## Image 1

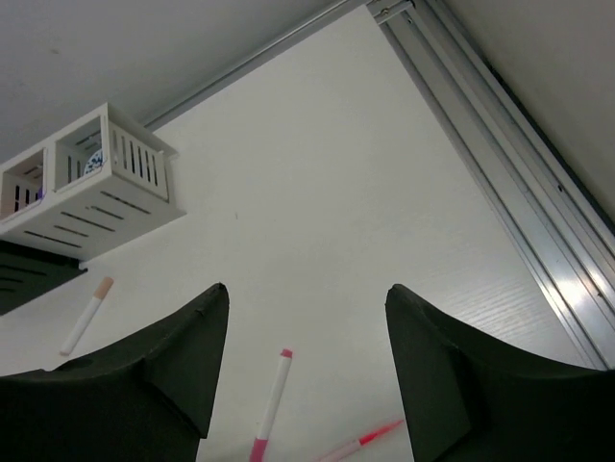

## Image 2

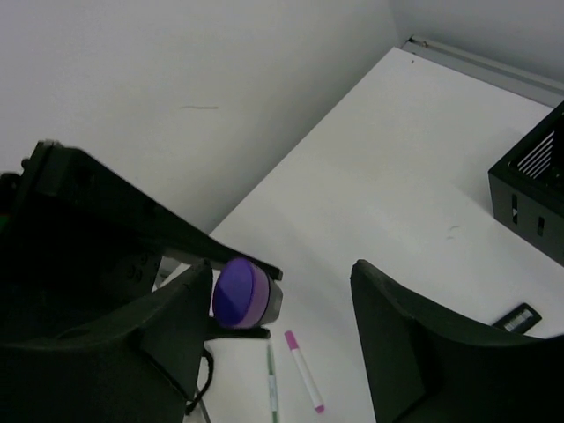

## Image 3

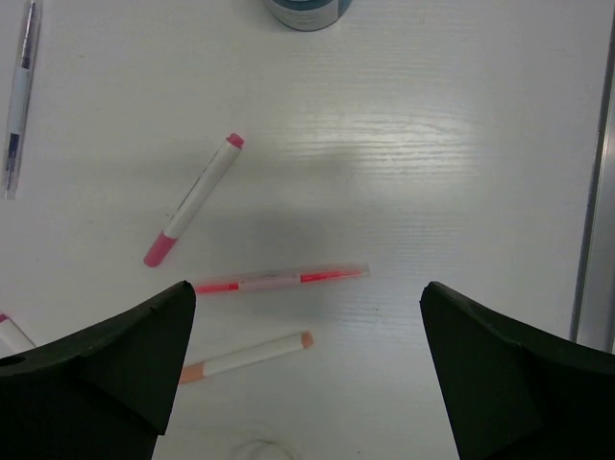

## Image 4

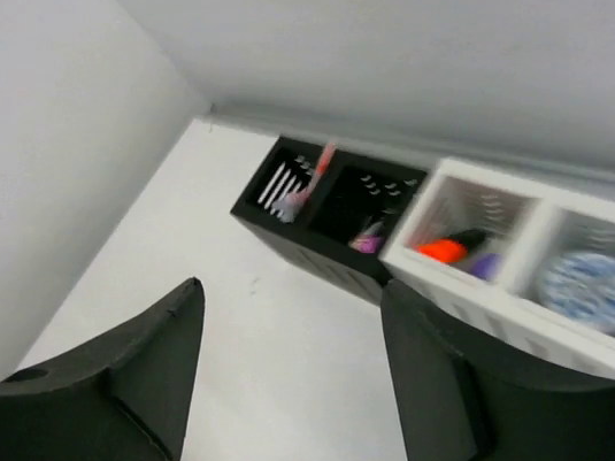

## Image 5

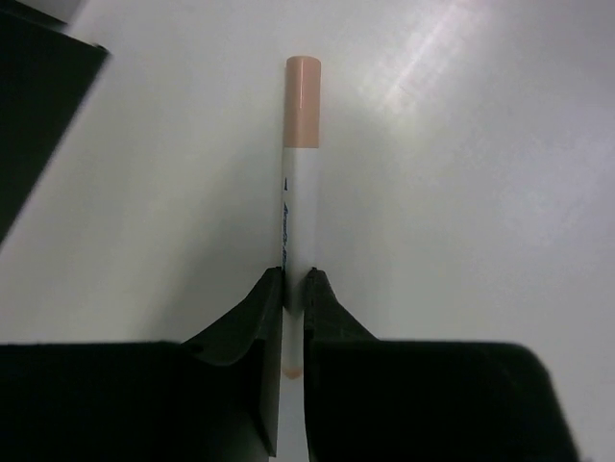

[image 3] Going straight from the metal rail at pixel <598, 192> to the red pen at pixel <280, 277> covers 9.6 in.
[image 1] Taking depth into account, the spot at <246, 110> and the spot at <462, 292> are 15.0 in apart.
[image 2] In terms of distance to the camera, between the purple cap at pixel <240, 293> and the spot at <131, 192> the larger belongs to the spot at <131, 192>.
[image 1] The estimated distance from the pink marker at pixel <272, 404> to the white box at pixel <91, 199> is 12.3 in.
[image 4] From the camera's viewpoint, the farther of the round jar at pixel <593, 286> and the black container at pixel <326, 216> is the black container.
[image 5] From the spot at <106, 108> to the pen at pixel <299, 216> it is 3.2 in.
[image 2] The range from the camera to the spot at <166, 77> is 23.8 in.
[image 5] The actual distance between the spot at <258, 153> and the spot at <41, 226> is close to 3.8 in.
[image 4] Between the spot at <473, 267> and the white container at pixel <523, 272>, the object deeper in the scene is the spot at <473, 267>.
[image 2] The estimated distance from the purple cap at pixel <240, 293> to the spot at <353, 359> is 15.9 in.
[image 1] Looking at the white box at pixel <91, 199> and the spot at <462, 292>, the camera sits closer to the spot at <462, 292>.
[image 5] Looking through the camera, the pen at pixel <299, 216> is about 5.4 in away.
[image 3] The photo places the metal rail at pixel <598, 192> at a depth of 10.7 in.
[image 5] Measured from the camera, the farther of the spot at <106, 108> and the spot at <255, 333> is the spot at <106, 108>.
